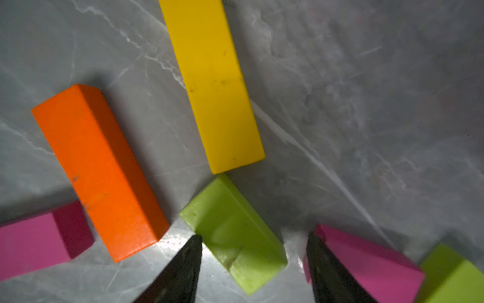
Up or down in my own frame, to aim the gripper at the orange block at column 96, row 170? Up
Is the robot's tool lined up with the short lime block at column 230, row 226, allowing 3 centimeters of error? Yes
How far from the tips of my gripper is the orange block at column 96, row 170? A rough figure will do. Approx. 9 centimeters
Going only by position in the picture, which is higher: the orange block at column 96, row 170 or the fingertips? The orange block at column 96, row 170
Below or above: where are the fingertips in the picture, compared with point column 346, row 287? Above
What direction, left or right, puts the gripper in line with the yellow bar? Left
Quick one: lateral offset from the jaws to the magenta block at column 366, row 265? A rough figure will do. 7 centimeters to the right
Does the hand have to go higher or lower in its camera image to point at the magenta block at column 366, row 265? Down
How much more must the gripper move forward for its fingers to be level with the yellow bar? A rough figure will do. Approx. 3 centimeters
